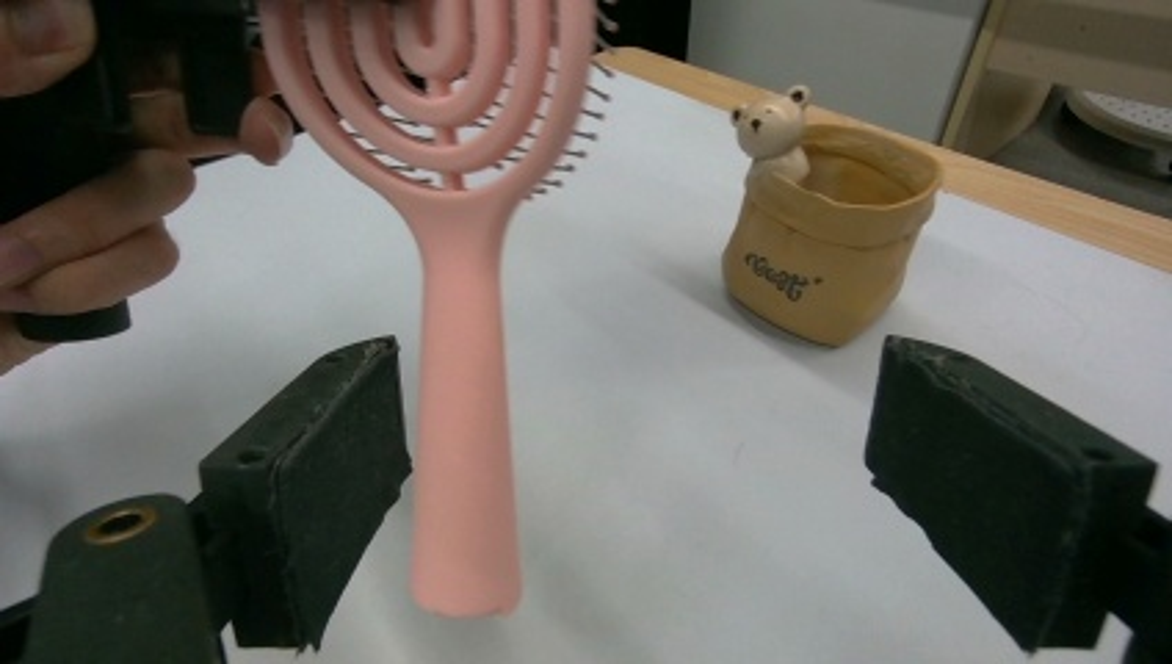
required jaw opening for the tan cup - 7 centimetres.
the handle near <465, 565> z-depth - 15 centimetres.
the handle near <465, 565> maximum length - 9 centimetres.
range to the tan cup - 24 centimetres.
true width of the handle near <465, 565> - 2 centimetres.
